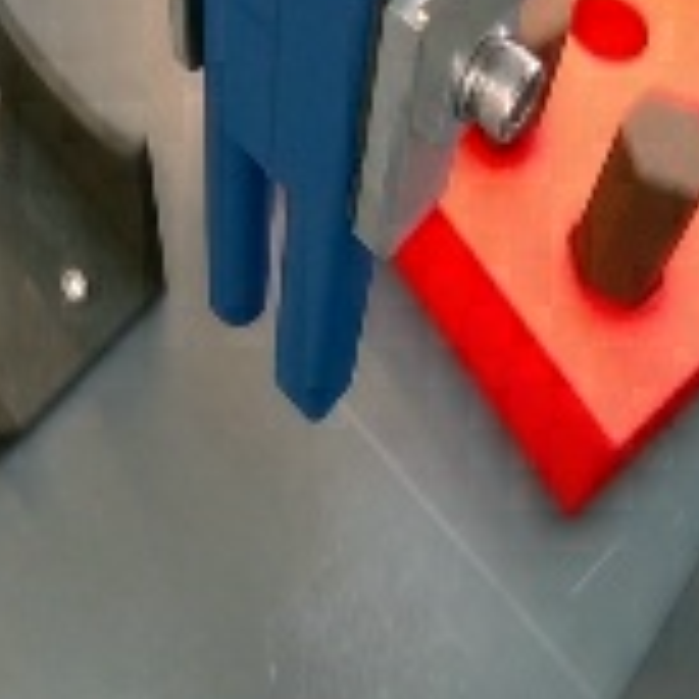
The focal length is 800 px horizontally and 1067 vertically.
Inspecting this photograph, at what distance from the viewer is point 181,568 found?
29.8cm

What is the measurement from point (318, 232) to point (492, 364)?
0.197 meters

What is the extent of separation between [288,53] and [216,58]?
0.019 m

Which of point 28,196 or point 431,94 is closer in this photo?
point 431,94

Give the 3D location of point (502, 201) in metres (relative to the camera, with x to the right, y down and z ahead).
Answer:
(0.058, -0.043, 0.316)

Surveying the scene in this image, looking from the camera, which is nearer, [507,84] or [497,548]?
[507,84]

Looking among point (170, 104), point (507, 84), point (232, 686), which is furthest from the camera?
point (170, 104)

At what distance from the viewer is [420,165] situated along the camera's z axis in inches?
4.89

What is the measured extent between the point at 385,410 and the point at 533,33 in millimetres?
124

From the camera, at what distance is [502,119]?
0.356ft

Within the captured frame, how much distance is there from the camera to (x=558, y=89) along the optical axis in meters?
0.342

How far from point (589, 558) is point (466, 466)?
2.00 inches

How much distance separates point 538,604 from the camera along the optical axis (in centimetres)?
31.0

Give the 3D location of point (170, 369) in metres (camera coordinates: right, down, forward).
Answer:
(-0.075, 0.006, 0.330)

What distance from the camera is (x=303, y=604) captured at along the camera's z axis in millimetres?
299

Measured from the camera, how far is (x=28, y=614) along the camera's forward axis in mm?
286

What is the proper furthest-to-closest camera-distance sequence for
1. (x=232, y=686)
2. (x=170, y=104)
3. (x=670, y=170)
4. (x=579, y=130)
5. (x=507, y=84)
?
(x=170, y=104), (x=579, y=130), (x=232, y=686), (x=670, y=170), (x=507, y=84)

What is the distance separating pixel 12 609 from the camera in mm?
285

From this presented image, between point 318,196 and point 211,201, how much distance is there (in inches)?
1.54

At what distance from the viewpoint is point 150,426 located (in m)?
0.319

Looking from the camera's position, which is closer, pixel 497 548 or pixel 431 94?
pixel 431 94

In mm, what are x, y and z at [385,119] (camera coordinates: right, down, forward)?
(5, -25, 115)

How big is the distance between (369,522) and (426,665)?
0.043m
